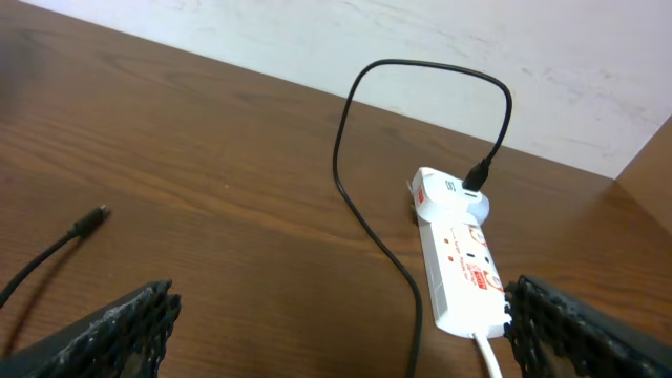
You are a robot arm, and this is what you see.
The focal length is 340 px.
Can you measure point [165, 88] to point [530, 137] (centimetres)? They're about 60.4 centimetres apart.
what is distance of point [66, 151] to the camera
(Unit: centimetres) Around 31.5 centimetres.
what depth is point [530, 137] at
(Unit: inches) It's roughly 24.0 inches from the lens.
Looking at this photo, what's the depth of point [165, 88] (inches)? It's roughly 17.9 inches from the lens.
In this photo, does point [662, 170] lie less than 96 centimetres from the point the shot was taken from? Yes.
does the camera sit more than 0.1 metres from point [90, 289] Yes.
